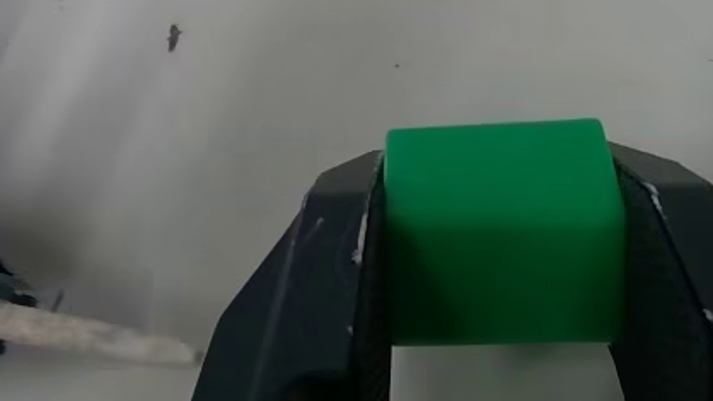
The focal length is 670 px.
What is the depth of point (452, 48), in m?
0.133
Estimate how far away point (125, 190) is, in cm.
14.3
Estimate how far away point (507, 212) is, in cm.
7.7
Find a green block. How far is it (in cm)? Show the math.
Pixel: (504, 214)
Endpoints: (502, 125), (507, 342)
Span in the image = √((507 − 502)² + (342 − 125)²) = 217 px
Actual span ≈ 2.7 cm
Distance = focal length × actual span ÷ span in the image = 670 × 2.7 ÷ 217 = 8.3 cm
